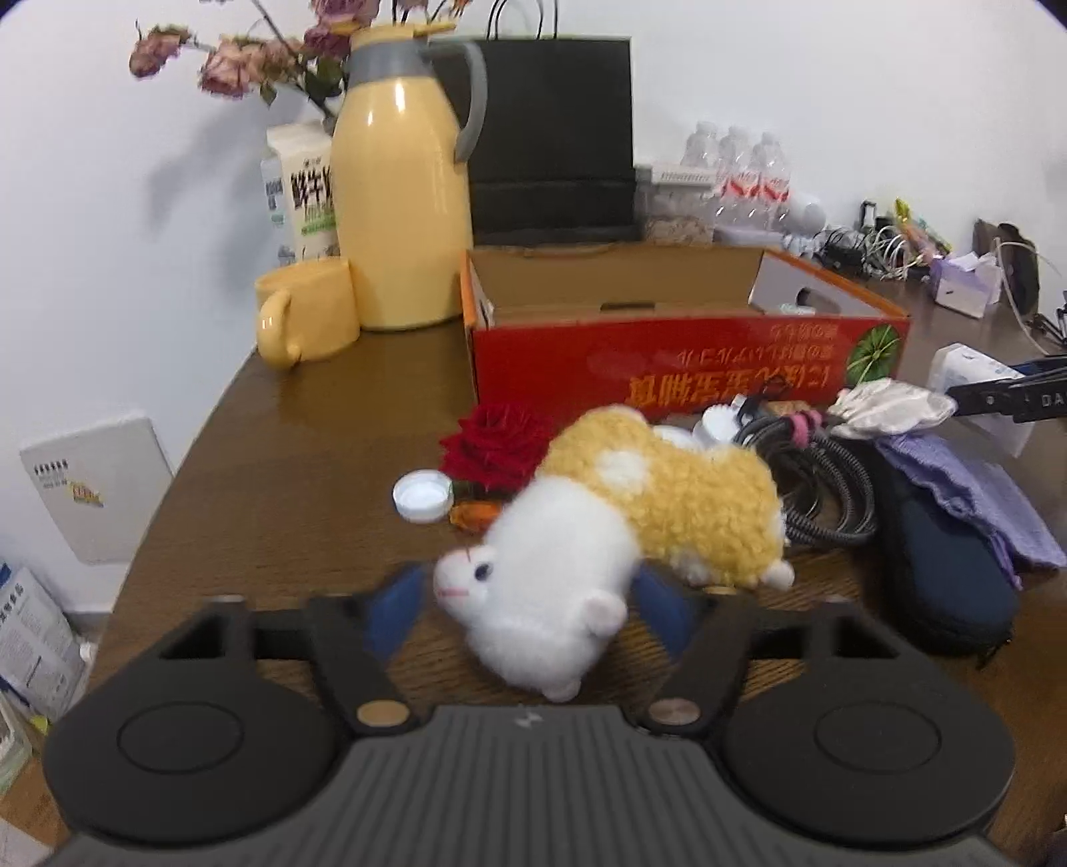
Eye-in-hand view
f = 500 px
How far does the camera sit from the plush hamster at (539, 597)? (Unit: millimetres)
136 mm from the camera.
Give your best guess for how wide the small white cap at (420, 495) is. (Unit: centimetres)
About 3.0 cm, judging by the image.
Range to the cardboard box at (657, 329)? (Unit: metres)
0.268 m or so.
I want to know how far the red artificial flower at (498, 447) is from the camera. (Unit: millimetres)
I'd estimate 240 mm.
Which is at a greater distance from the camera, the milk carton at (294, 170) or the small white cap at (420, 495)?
Looks like the milk carton.
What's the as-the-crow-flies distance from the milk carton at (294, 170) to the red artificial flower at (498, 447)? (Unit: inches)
Somewhere around 16.6 in.
